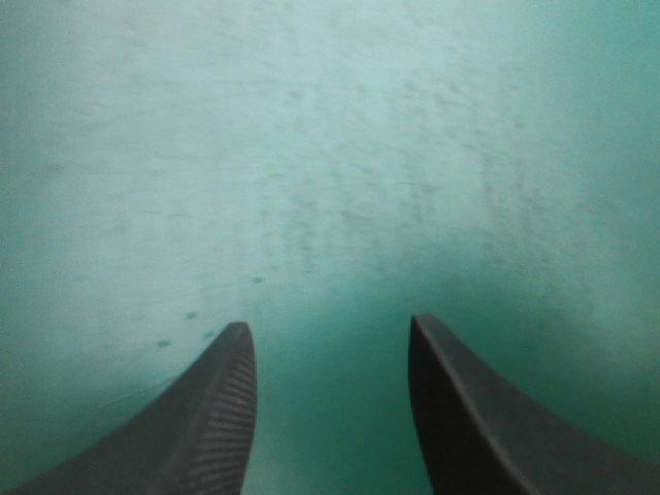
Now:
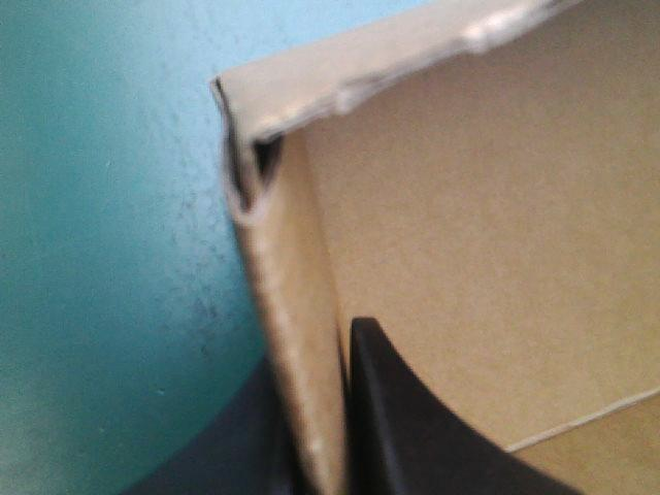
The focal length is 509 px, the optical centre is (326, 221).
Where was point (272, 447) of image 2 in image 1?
on the gripper
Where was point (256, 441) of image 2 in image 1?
on the gripper
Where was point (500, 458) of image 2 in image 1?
on the gripper
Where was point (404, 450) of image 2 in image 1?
on the gripper
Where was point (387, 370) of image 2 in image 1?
on the gripper
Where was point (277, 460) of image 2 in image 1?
on the gripper
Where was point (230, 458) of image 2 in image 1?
on the gripper
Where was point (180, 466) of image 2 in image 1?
on the gripper
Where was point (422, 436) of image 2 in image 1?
on the gripper
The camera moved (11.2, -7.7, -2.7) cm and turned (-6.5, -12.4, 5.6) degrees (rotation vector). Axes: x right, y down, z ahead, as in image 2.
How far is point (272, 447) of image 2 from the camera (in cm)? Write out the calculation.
Match in image 1: it moves with the camera, so can't triangulate
Depth by eye ≈ 6.9 cm
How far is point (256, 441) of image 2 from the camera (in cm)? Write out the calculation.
Match in image 1: it moves with the camera, so can't triangulate
Depth by eye ≈ 7.1 cm
